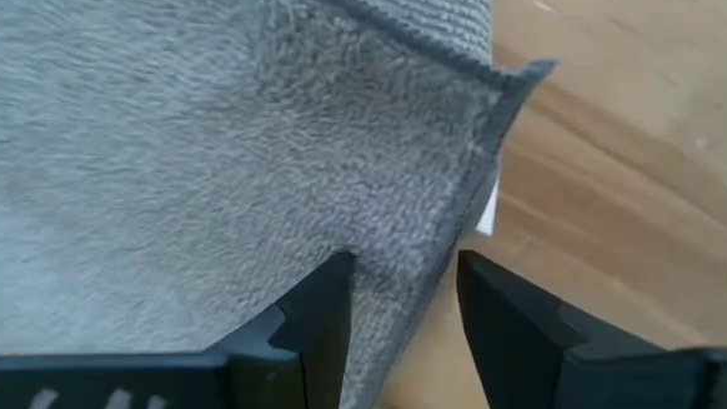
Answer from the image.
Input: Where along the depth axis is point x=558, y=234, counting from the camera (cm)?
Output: Estimated at 11 cm.
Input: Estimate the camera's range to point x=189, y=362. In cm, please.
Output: It's about 4 cm away.
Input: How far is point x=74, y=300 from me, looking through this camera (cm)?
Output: It's 12 cm away.
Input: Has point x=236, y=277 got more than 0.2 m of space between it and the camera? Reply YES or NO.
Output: NO
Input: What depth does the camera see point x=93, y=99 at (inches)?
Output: Estimated at 4 in.
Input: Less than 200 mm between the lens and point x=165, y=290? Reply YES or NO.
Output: YES
